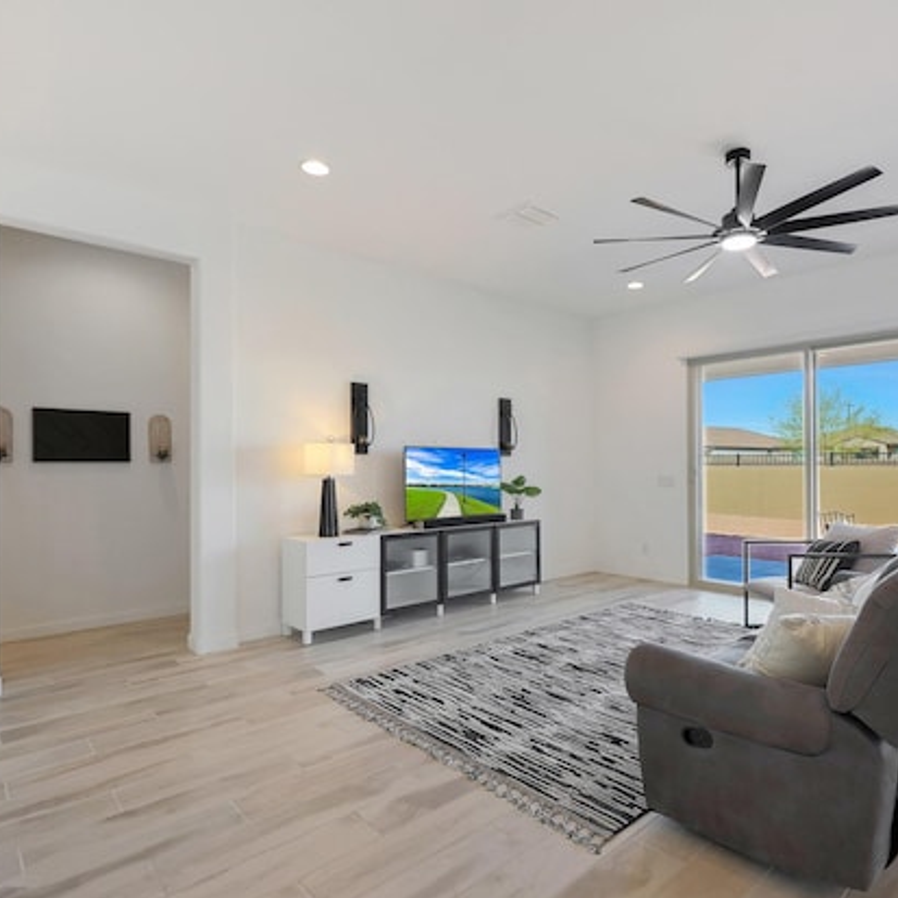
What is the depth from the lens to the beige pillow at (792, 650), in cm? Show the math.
Opposite edges: (743, 665), (855, 617)
Actual size parallel to the image plane ≈ 37.7 cm
Apparent size = sqrt((855 - 743)^2 + (665 - 617)^2) = 122 px
Focal length ≈ 610 px
Depth = focal length * actual size / apparent size = 610 * 37.7 / 122 = 188.5 cm
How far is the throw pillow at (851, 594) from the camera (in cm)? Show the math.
Opposite edges: (826, 592), (882, 572)
Actual size parallel to the image plane ≈ 26.2 cm
Apparent size = sqrt((882 - 826)^2 + (592 - 572)^2) = 59 px
Depth = focal length * actual size / apparent size = 610 * 26.2 / 59 = 270.9 cm
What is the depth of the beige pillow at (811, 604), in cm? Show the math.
Opposite edges: (768, 617), (855, 610)
Actual size parallel to the image plane ≈ 34.8 cm
Apparent size = sqrt((855 - 768)^2 + (617 - 610)^2) = 87 px
Depth = focal length * actual size / apparent size = 610 * 34.8 / 87 = 244.0 cm
